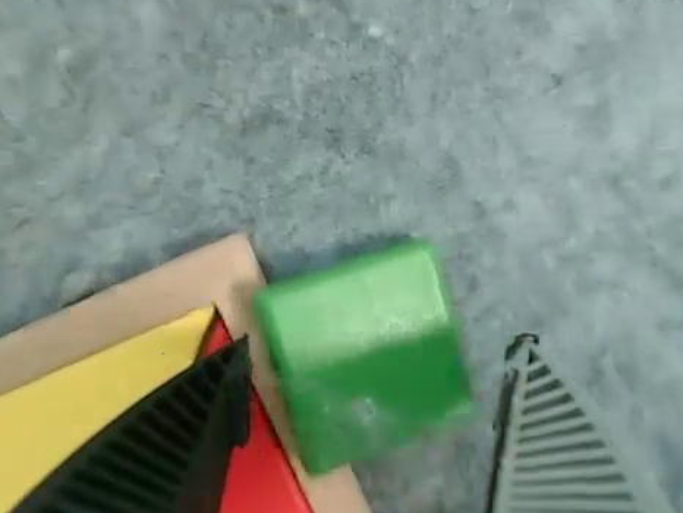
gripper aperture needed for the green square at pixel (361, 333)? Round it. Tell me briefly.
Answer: Somewhere near 0.03 metres.
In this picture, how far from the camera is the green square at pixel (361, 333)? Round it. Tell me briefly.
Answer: Approximately 0.12 metres.
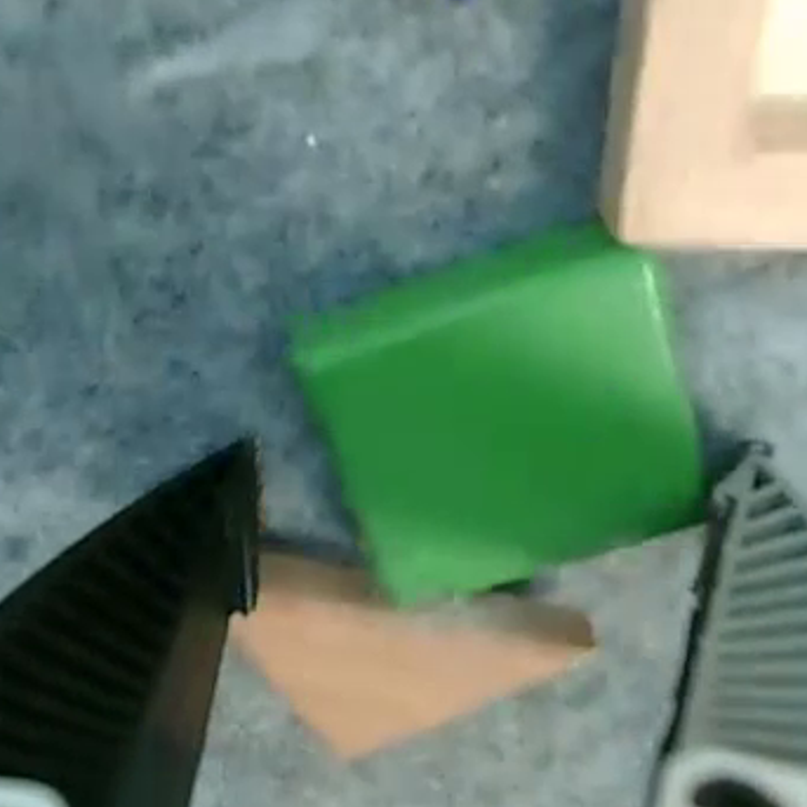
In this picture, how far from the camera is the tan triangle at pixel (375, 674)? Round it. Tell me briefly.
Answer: Approximately 0.13 metres.
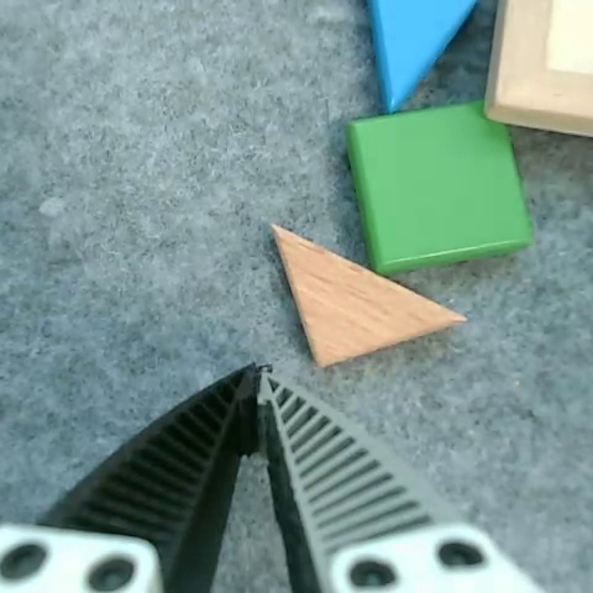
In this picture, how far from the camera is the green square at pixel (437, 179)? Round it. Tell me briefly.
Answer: Approximately 0.13 metres.
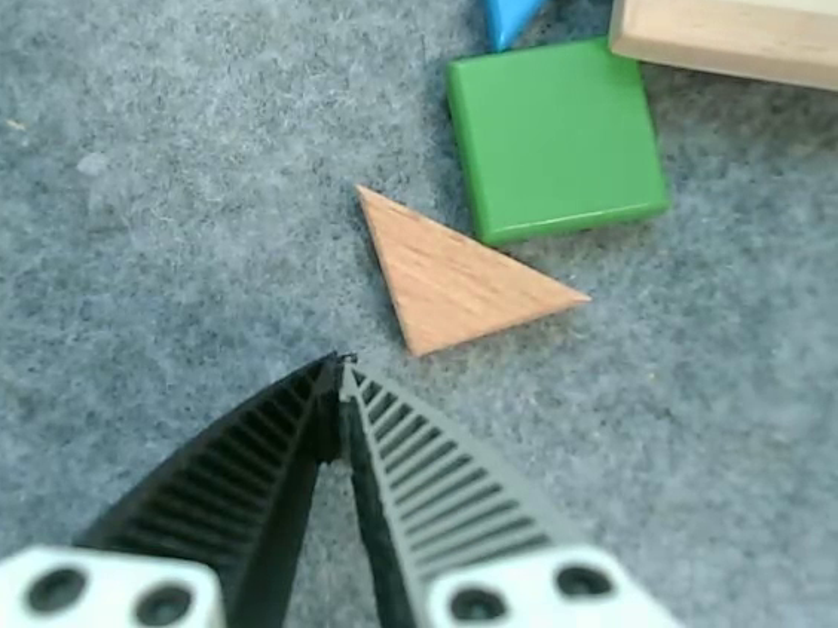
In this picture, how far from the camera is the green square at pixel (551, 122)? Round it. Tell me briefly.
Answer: Approximately 0.13 metres.
